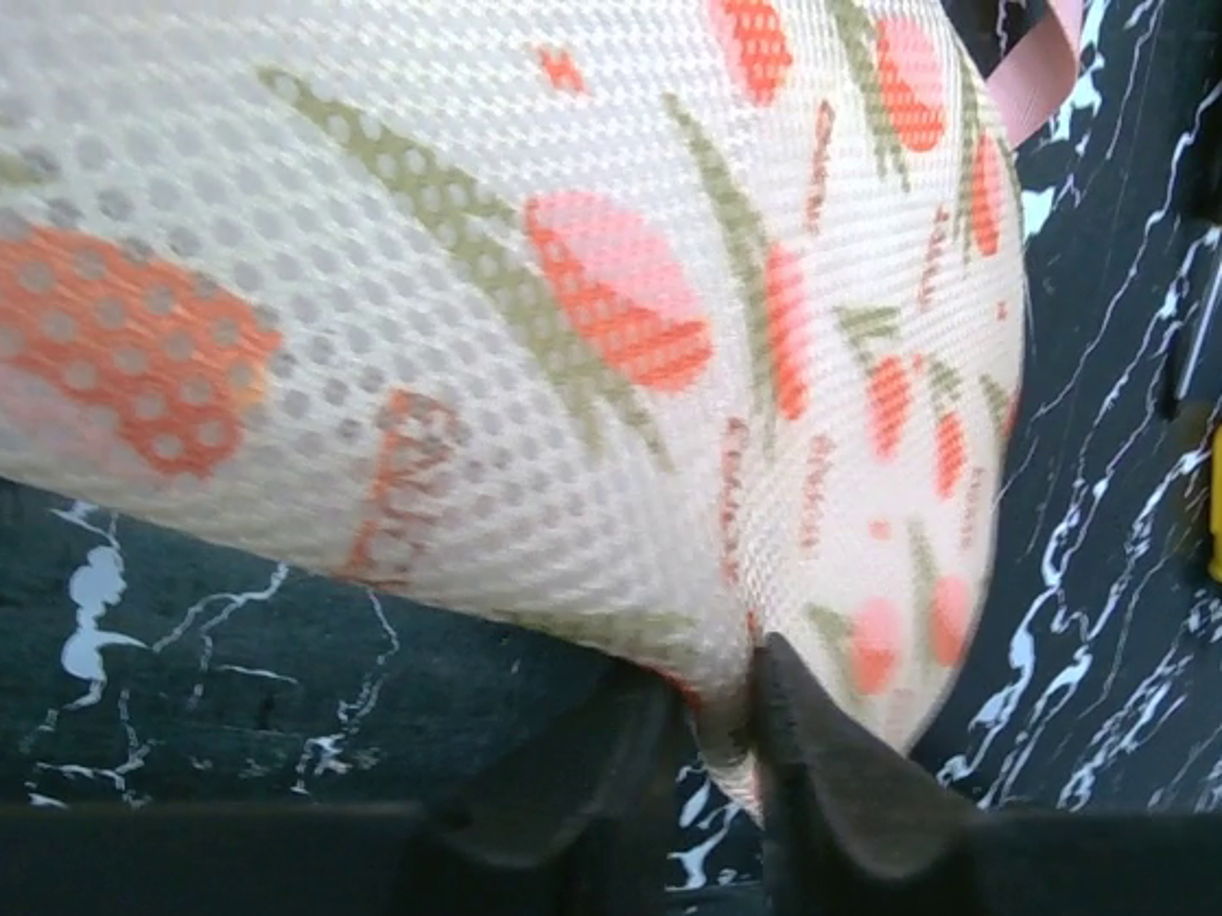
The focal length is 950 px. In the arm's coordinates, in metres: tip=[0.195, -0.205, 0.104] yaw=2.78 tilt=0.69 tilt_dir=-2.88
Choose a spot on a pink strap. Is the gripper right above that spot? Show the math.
Pink strap: pixel (1032, 81)
Where the gripper would land: (499, 456)
Gap right in the picture ≈ 0.146 m
Gap up in the picture ≈ 0.074 m
Picture right, in the arm's axes = (cos(yaw), sin(yaw)) = (cos(2.78), sin(2.78)) = (-0.935, 0.354)
Picture up, in the arm's axes = (-sin(yaw), cos(yaw)) = (-0.354, -0.935)
Move = gap right × picture right + gap up × picture up = 0.146 × (-0.935, 0.354) + 0.074 × (-0.354, -0.935) = (-0.163, -0.018) m
Target = tip + move = (0.195, -0.205) + (-0.163, -0.018) = (0.032, -0.223) m
Distance to move = √((-0.163)² + (-0.018)²) = 0.164 m
Lined up (within 0.02 m)? 0.164 ≥ 0.02, so no
